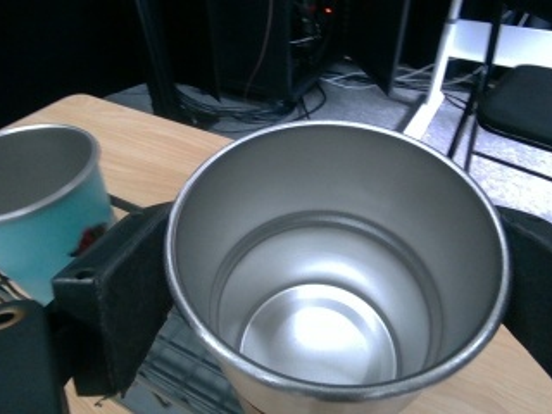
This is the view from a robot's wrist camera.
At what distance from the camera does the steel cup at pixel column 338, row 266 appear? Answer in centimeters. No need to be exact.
The depth of the steel cup at pixel column 338, row 266 is 13 cm.
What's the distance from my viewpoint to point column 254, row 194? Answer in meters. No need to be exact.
The camera sees point column 254, row 194 at a depth of 0.11 m.
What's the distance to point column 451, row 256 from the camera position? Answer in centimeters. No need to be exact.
Measured from the camera, point column 451, row 256 is 10 cm away.
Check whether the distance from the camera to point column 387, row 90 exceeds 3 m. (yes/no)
no
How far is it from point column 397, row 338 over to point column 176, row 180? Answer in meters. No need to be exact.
The real-world distance between point column 397, row 338 and point column 176, row 180 is approximately 0.37 m.
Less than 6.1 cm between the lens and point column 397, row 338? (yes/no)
no
